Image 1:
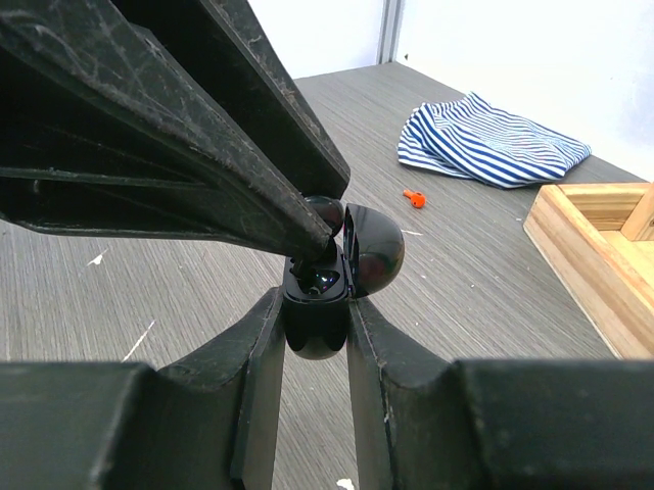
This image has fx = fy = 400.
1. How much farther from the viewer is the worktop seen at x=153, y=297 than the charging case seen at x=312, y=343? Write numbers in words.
Twenty centimetres
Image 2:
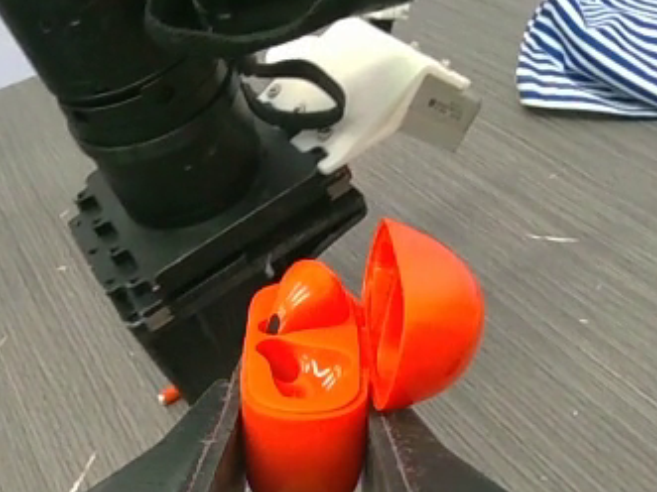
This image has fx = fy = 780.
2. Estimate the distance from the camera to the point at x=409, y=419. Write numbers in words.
Twelve centimetres
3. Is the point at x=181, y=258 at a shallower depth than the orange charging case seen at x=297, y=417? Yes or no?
No
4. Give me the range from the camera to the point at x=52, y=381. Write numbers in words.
Thirty-seven centimetres
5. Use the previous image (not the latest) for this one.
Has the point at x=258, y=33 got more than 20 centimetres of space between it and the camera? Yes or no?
No
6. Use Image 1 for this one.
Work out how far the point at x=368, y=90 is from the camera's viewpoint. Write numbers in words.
Sixty-seven centimetres
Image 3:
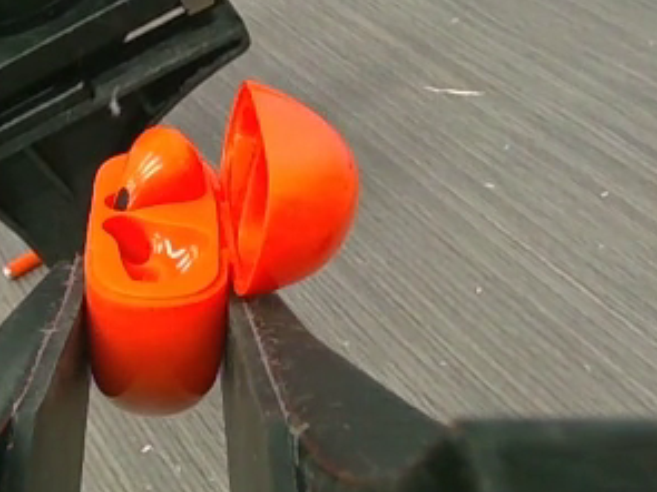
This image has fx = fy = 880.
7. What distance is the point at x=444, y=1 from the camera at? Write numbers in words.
Forty-five centimetres
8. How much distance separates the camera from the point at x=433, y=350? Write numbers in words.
Thirty-one centimetres
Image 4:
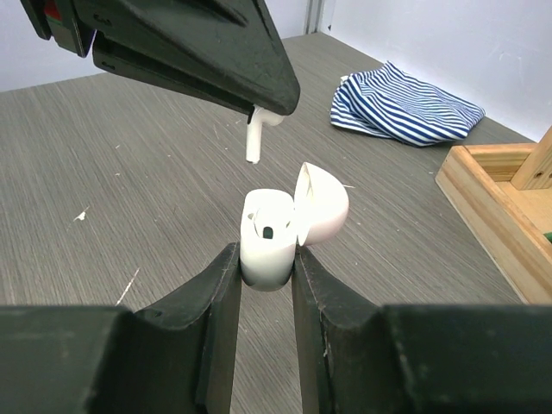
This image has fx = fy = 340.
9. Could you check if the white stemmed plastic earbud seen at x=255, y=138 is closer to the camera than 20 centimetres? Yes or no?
Yes
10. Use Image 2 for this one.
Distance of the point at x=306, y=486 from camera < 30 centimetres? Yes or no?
Yes
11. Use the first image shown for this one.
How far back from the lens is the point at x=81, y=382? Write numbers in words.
Three centimetres
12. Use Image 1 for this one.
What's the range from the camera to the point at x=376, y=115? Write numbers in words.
Sixty centimetres
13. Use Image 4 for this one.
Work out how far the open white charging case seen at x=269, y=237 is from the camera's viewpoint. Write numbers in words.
Twelve centimetres
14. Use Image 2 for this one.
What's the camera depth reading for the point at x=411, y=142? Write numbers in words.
Forty-nine centimetres
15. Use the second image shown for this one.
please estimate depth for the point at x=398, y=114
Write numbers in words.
Twenty-nine centimetres
